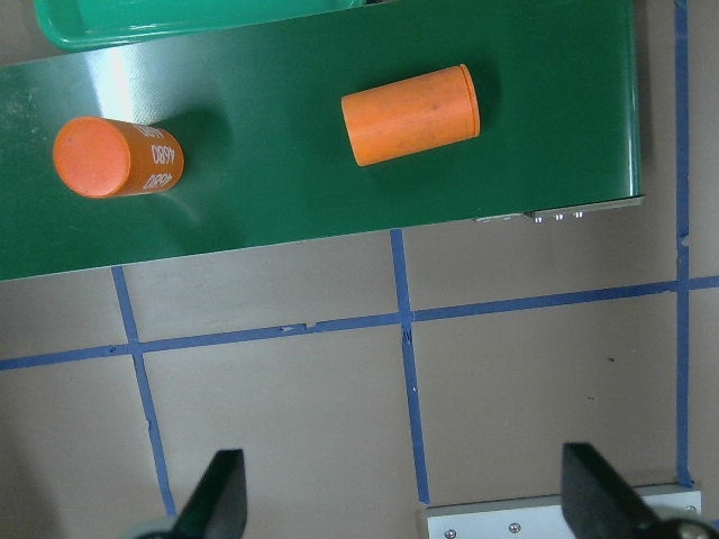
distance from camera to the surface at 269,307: 46.1 cm
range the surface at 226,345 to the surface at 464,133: 28.2 cm
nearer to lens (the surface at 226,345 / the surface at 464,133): The surface at 464,133
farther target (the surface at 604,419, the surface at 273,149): The surface at 604,419
